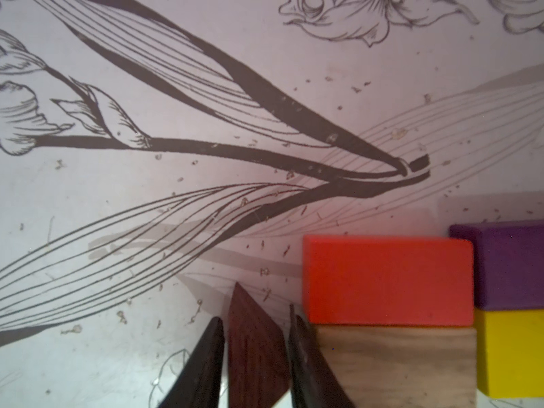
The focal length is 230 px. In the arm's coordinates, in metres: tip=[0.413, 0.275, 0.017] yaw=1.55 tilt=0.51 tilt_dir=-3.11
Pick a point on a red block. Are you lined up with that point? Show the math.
Red block: at (380, 281)
Going straight down, the gripper lands at: (256, 331)
Error right in the image: about 0.047 m
Error up in the image: about 0.023 m
Image right, in the arm's axes = (cos(yaw), sin(yaw)) = (cos(1.55), sin(1.55)) = (0.021, 1.000)
Image up, in the arm's axes = (-sin(yaw), cos(yaw)) = (-1.000, 0.021)
Move = error right * image right + error up * image up = 0.047 * (0.021, 1.000) + 0.023 * (-1.000, 0.021) = (-0.022, 0.047) m
New position = tip + move = (0.413, 0.275) + (-0.022, 0.047) = (0.391, 0.322) m
Length of the move = sqrt((-0.022)^2 + 0.047^2) = 0.052 m
Lined up (within 0.02 m)? 0.052 >= 0.02, so no
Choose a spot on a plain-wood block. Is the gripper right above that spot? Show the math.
Plain-wood block: at (395, 367)
Going straight down, the gripper lands at: (256, 331)
Error right in the image: about 0.052 m
Error up in the image: about -0.007 m
Image right, in the arm's axes = (cos(yaw), sin(yaw)) = (cos(1.55), sin(1.55)) = (0.021, 1.000)
Image up, in the arm's axes = (-sin(yaw), cos(yaw)) = (-1.000, 0.021)
Move = error right * image right + error up * image up = 0.052 * (0.021, 1.000) + (-0.007) * (-1.000, 0.021) = (0.008, 0.052) m
New position = tip + move = (0.413, 0.275) + (0.008, 0.052) = (0.421, 0.327) m
Length of the move = sqrt(0.008^2 + 0.052^2) = 0.053 m
Lined up (within 0.02 m)? 0.053 >= 0.02, so no
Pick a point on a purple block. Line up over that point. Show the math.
Purple block: at (523, 284)
Going straight down, the gripper lands at: (256, 331)
Error right in the image: about 0.099 m
Error up in the image: about 0.022 m
Image right, in the arm's axes = (cos(yaw), sin(yaw)) = (cos(1.55), sin(1.55)) = (0.021, 1.000)
Image up, in the arm's axes = (-sin(yaw), cos(yaw)) = (-1.000, 0.021)
Move = error right * image right + error up * image up = 0.099 * (0.021, 1.000) + 0.022 * (-1.000, 0.021) = (-0.020, 0.099) m
New position = tip + move = (0.413, 0.275) + (-0.020, 0.099) = (0.393, 0.374) m
Length of the move = sqrt((-0.020)^2 + 0.099^2) = 0.101 m
Lined up already (within 0.02 m)? 0.101 >= 0.02, so no
